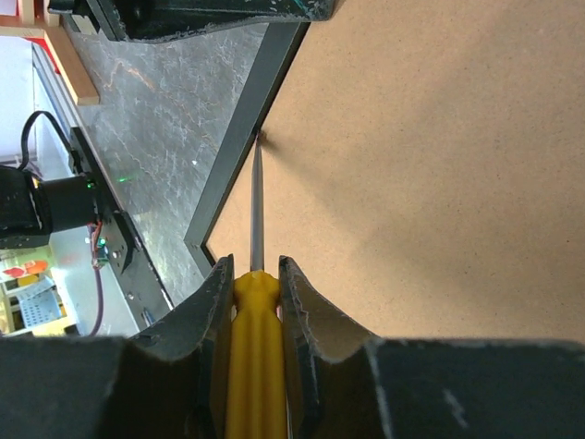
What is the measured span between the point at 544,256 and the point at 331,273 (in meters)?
0.09

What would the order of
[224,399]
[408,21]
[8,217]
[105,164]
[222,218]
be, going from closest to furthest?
[224,399] → [408,21] → [222,218] → [8,217] → [105,164]

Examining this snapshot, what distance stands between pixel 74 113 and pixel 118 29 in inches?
16.98

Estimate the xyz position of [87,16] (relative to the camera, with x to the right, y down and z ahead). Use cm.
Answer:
(-7.6, -7.5, 14.1)

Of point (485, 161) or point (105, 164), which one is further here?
point (105, 164)

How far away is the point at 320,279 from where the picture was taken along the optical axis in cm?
19.9

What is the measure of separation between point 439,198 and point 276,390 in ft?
0.29

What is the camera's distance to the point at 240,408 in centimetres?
8.8

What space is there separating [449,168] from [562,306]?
0.172ft

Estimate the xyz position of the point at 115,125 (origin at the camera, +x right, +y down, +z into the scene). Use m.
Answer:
(-0.188, -0.100, 0.409)

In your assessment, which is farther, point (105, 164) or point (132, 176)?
point (105, 164)

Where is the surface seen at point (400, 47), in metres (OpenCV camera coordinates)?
(0.037, -0.059, 0.141)

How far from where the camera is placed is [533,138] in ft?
0.39

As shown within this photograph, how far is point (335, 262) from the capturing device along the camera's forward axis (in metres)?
0.19

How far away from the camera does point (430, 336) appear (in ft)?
0.54

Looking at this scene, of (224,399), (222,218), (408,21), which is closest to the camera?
(224,399)

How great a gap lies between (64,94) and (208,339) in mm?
570

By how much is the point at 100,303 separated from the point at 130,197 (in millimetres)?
187

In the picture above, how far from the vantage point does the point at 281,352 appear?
4.01 inches

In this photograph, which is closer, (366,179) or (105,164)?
(366,179)

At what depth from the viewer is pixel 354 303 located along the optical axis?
0.18 metres

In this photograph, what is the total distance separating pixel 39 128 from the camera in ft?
2.19

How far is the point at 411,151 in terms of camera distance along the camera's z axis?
0.482ft
